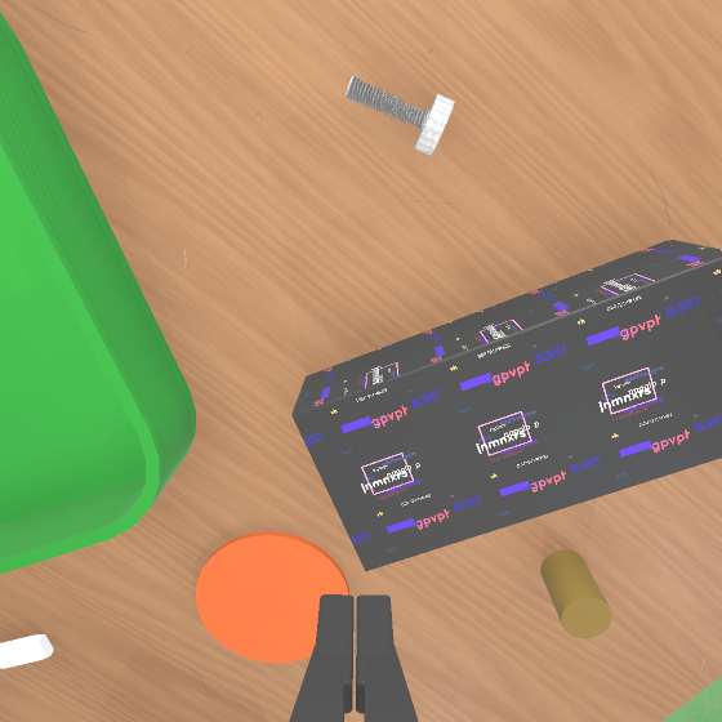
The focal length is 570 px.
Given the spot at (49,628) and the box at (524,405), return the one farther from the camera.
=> The spot at (49,628) is the more distant one.
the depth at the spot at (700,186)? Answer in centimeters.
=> I'd estimate 26.5 centimeters.
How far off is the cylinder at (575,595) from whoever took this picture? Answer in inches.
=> It's roughly 11.6 inches from the lens.
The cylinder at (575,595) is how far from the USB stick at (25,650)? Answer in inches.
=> Straight line: 13.0 inches.
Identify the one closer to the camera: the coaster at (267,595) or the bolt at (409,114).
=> The bolt is closer to the camera.
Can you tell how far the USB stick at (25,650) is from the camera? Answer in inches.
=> The USB stick at (25,650) sits about 13.8 inches away.
